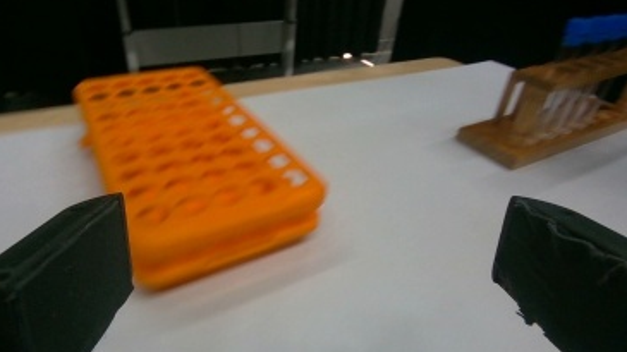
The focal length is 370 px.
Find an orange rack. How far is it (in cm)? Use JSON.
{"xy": [196, 181], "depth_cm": 23.1}
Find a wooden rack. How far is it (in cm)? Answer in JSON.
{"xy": [552, 117], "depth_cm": 36.0}
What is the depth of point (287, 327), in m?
0.206
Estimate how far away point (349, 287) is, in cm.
23.1
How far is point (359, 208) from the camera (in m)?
0.294
